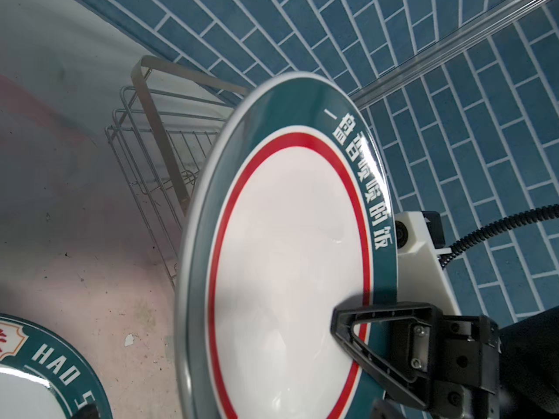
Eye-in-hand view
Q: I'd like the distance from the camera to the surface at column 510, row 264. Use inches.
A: It's 26.0 inches away.
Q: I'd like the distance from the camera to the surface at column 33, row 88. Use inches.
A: It's 10.9 inches away.
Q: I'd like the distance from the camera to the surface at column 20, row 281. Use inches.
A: It's 8.1 inches away.
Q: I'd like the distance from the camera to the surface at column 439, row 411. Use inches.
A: It's 6.8 inches away.
